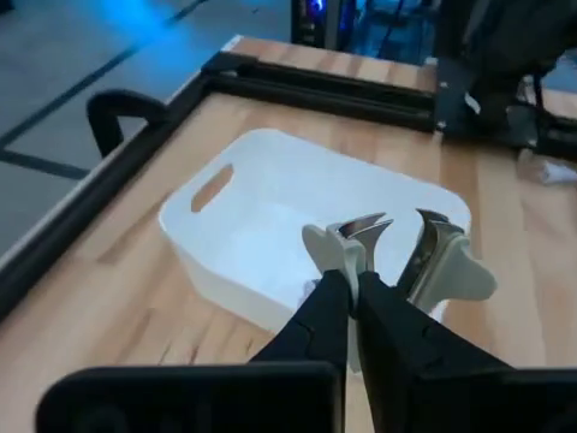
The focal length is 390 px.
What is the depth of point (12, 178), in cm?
164.0
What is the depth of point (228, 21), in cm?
290.5
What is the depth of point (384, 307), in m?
0.08
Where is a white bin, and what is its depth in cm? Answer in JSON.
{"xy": [256, 229], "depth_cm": 36.2}
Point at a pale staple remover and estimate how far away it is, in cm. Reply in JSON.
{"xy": [442, 260], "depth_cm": 12.9}
